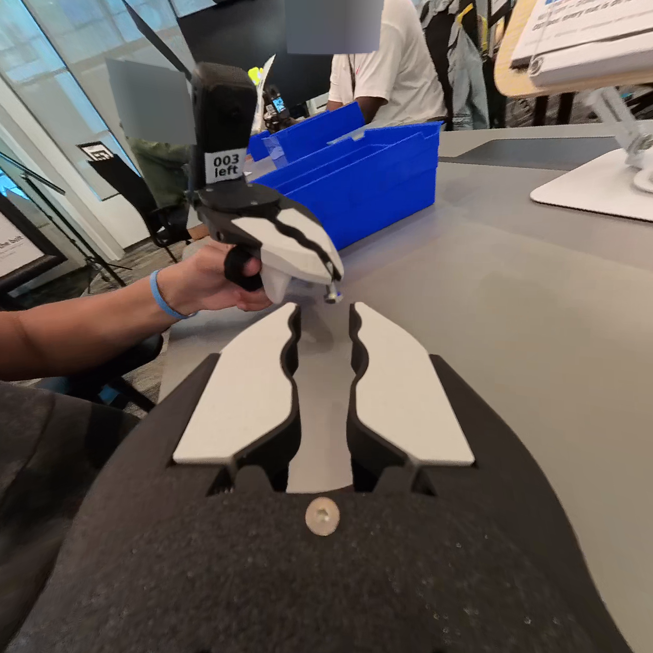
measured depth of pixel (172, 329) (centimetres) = 38.8
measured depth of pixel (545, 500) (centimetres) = 5.5
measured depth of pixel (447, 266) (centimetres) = 29.6
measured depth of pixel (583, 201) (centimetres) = 29.9
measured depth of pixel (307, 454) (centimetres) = 18.7
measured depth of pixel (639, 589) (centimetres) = 10.5
